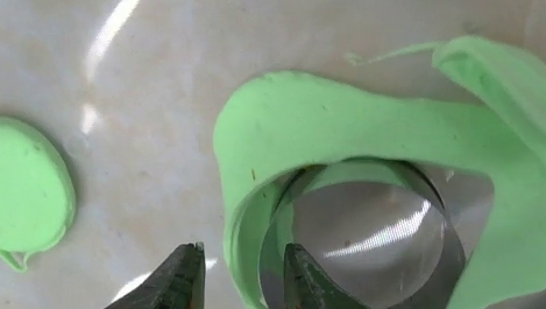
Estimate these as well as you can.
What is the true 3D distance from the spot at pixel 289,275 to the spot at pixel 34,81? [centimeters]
14.3 cm.
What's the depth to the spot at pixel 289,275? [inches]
5.1 in.
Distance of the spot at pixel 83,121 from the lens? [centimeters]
20.8 cm.
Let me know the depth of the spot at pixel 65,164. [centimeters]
21.5 cm.
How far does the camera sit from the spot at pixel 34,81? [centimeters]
20.7 cm.
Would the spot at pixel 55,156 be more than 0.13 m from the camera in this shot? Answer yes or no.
Yes.
